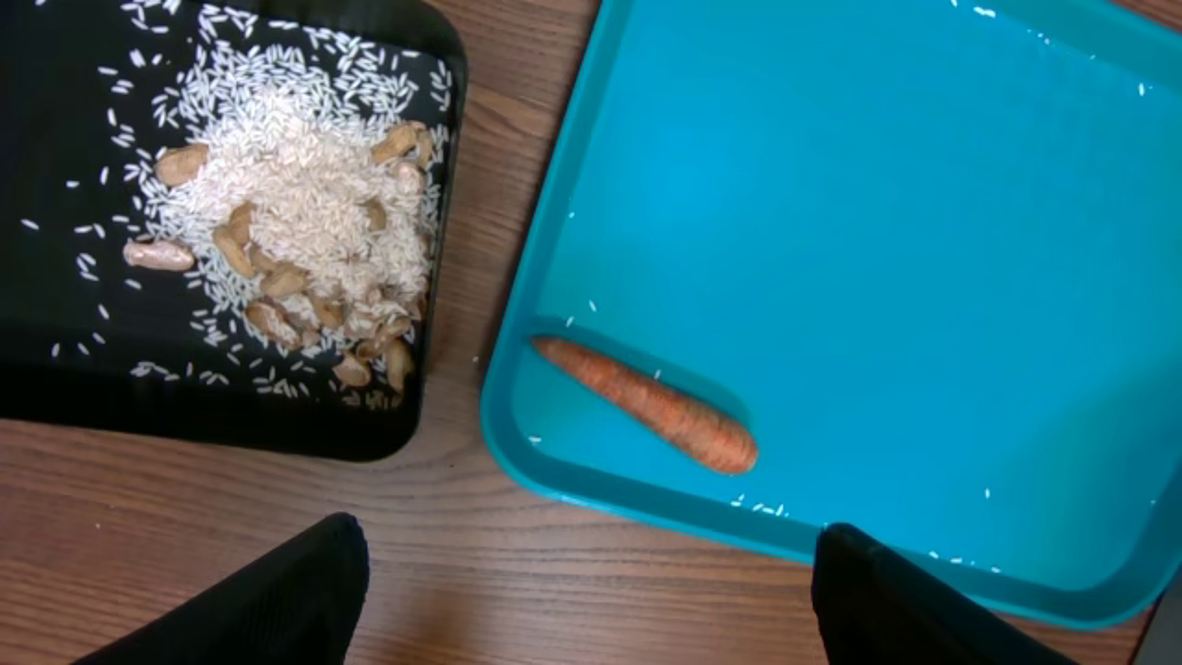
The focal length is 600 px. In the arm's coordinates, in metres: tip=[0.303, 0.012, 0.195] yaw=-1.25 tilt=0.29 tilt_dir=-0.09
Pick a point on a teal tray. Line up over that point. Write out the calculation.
Teal tray: pixel (856, 231)
Going straight down, the gripper lands at: (542, 325)
Gap right in the picture ≈ 0.156 m
Gap up in the picture ≈ 0.046 m
Picture right, in the arm's axes = (cos(yaw), sin(yaw)) = (cos(-1.25), sin(-1.25)) = (0.315, -0.949)
Picture up, in the arm's axes = (-sin(yaw), cos(yaw)) = (0.949, 0.315)
Move = gap right * picture right + gap up * picture up = 0.156 * (0.315, -0.949) + 0.046 * (0.949, 0.315) = (0.093, -0.134) m
New position = tip + move = (0.303, 0.012) + (0.093, -0.134) = (0.396, -0.122) m
Length of the move = sqrt(0.093^2 + (-0.134)^2) = 0.163 m
Lined up to begin with (within 0.02 m)? 0.163 >= 0.02, so no
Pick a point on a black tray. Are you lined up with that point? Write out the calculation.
Black tray: pixel (63, 37)
Going straight down, the gripper lands at: (542, 325)
Gap right in the picture ≈ -0.194 m
Gap up in the picture ≈ 0.123 m
Picture right, in the arm's axes = (cos(yaw), sin(yaw)) = (cos(-1.25), sin(-1.25)) = (0.315, -0.949)
Picture up, in the arm's axes = (-sin(yaw), cos(yaw)) = (0.949, 0.315)
Move = gap right * picture right + gap up * picture up = -0.194 * (0.315, -0.949) + 0.123 * (0.949, 0.315) = (0.056, 0.223) m
New position = tip + move = (0.303, 0.012) + (0.056, 0.223) = (0.359, 0.235) m
Length of the move = sqrt(0.056^2 + 0.223^2) = 0.230 m
Lined up (within 0.02 m)? 0.230 >= 0.02, so no
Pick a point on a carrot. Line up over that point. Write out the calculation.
Carrot: pixel (684, 418)
Going straight down, the gripper lands at: (542, 325)
Gap right in the picture ≈ 0.066 m
Gap up in the picture ≈ -0.041 m
Picture right, in the arm's axes = (cos(yaw), sin(yaw)) = (cos(-1.25), sin(-1.25)) = (0.315, -0.949)
Picture up, in the arm's axes = (-sin(yaw), cos(yaw)) = (0.949, 0.315)
Move = gap right * picture right + gap up * picture up = 0.066 * (0.315, -0.949) + (-0.041) * (0.949, 0.315) = (-0.018, -0.076) m
New position = tip + move = (0.303, 0.012) + (-0.018, -0.076) = (0.285, -0.064) m
Length of the move = sqrt((-0.018)^2 + (-0.076)^2) = 0.078 m
Lined up to begin with (within 0.02 m)? 0.078 >= 0.02, so no
